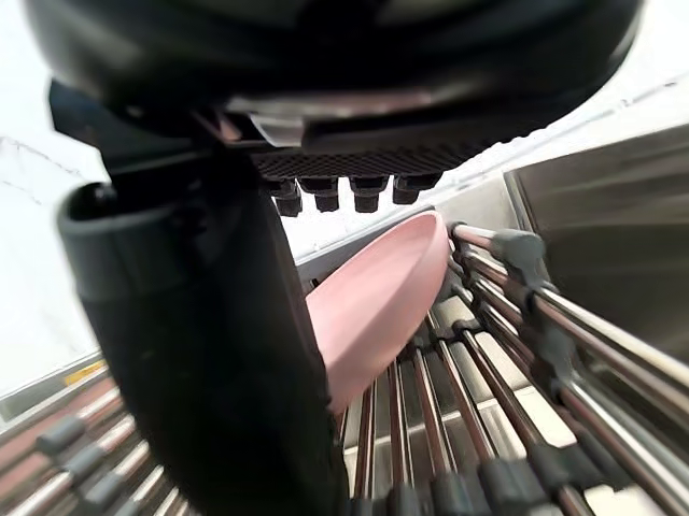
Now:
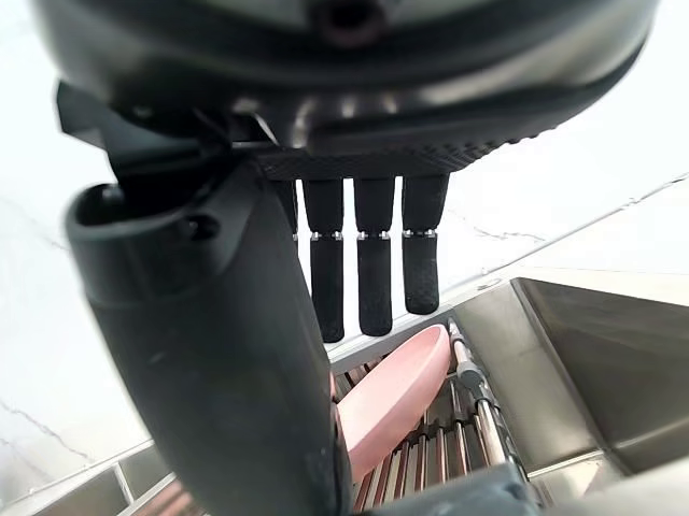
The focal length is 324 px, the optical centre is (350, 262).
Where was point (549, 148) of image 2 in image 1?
hidden
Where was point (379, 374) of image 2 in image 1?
[338, 285]
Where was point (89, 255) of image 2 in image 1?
on the gripper
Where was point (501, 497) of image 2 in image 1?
moved
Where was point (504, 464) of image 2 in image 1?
moved
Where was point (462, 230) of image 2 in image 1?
hidden
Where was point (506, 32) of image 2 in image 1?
on the gripper
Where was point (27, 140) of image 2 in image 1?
out of view
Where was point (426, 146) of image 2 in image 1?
on the gripper
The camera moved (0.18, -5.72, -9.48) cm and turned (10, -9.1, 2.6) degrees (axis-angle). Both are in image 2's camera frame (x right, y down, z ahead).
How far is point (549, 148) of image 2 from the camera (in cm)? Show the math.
In image 1: hidden, so can't triangulate
Depth ≈ 46.6 cm
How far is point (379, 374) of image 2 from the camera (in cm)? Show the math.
In image 1: (338, 285)
Lens distortion: small
With the camera's turn undone = (338, 285) rotated by (-10, 9.1, -2.6) degrees = (393, 343)
Shift in y = 343 - 374 = -31 px
Pixels from centre = 343 - 262 = 81 px
Depth = (focal length × move down - pixels from centre × move ahead) / shift = (324 × (-5.72) - 81 × (-9.48)) / (-31) = (-1853.28 - (-767.88)) / (-31) = -1085.4 / (-31) = 35.0 cm
